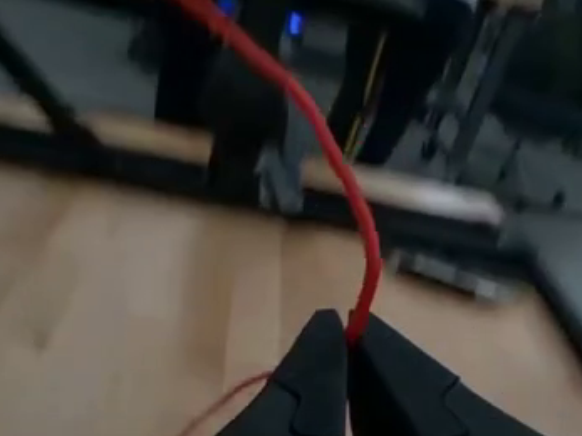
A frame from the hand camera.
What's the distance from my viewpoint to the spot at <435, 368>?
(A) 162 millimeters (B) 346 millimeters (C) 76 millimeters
C
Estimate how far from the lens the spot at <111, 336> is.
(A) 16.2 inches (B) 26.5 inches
A
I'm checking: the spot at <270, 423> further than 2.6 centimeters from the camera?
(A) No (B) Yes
B
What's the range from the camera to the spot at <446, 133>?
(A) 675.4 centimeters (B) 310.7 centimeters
B
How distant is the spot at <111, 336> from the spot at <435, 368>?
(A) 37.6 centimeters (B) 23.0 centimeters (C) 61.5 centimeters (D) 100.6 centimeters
A
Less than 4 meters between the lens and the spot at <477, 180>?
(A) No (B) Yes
B
